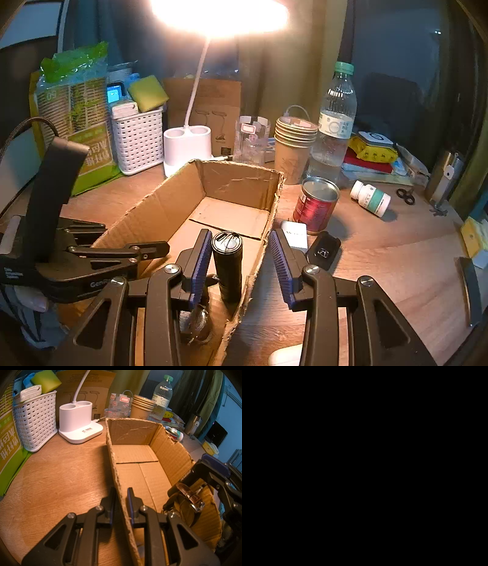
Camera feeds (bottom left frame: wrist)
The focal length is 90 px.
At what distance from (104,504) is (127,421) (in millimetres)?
155

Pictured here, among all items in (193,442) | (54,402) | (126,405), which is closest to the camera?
(54,402)

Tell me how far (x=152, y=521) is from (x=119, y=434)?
0.171 metres

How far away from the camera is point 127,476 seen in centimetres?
16.0

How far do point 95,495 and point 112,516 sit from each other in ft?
0.195

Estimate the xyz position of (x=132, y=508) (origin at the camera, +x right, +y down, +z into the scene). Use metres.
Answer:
(0.011, 0.037, 0.080)

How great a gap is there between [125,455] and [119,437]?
0.136 ft

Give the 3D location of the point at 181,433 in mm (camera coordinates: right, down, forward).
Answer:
(250, -143, 306)

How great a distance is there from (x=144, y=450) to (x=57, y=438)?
0.215 meters

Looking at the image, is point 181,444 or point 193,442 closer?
point 181,444

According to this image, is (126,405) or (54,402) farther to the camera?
(126,405)

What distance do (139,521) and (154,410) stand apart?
32.4cm

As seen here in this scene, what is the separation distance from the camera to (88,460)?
0.164 metres

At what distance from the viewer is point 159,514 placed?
0.238 ft

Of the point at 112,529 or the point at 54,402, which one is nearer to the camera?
the point at 112,529

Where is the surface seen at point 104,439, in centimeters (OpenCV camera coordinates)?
(-4.0, -7.1, 21.6)

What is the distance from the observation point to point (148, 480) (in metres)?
0.163

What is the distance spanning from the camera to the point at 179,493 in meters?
0.094

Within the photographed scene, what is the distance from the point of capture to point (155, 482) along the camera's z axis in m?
0.164

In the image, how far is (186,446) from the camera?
0.335 m

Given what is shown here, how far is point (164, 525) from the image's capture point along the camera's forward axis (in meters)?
0.064

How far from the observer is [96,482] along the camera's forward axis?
0.458 ft

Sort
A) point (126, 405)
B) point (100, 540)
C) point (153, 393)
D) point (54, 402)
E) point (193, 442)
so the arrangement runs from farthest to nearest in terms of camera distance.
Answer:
point (193, 442), point (153, 393), point (126, 405), point (54, 402), point (100, 540)
